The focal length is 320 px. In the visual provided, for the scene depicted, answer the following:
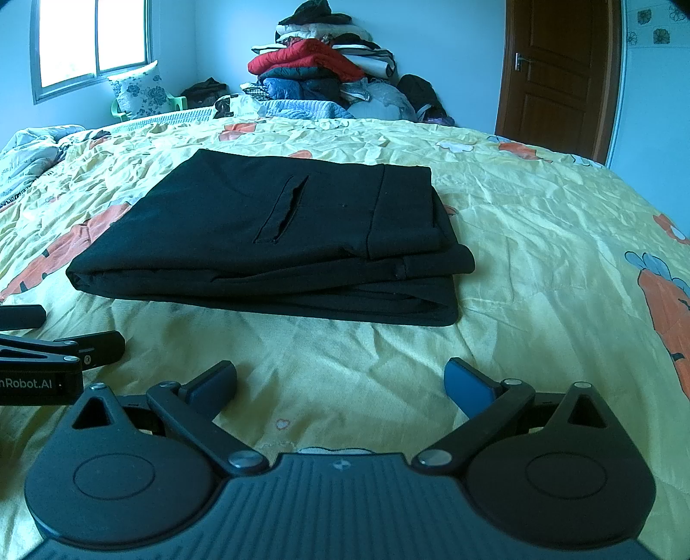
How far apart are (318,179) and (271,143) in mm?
302

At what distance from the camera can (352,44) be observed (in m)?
1.621

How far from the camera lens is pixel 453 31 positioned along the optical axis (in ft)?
5.404

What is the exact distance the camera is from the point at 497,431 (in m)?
0.064

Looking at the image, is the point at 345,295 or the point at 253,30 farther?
the point at 253,30

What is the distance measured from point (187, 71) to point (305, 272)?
3168 millimetres

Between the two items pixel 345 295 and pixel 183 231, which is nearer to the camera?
pixel 345 295

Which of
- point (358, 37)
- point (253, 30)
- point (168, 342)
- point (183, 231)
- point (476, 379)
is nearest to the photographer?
point (476, 379)

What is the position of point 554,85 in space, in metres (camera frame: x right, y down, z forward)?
(1.534, -1.485, 1.590)

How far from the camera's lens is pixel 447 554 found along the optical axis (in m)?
0.032

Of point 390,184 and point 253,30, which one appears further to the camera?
point 253,30

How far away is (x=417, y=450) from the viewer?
0.375 feet

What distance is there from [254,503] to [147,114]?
98.65 inches

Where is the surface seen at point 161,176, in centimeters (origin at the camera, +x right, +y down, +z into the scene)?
(-26.3, -16.4, 39.2)

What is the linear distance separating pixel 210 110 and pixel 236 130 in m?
0.476

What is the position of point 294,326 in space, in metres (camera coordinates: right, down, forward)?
(-0.026, 0.019, 0.170)

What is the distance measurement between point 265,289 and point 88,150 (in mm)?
958

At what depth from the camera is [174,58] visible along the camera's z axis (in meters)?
1.989

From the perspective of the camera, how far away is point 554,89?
1.609m

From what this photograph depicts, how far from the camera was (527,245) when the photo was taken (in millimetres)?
232

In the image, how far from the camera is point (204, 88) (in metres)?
2.223

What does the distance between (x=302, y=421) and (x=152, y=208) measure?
0.226 m

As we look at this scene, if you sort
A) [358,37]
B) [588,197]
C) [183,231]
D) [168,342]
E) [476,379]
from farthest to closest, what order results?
[358,37], [588,197], [183,231], [168,342], [476,379]
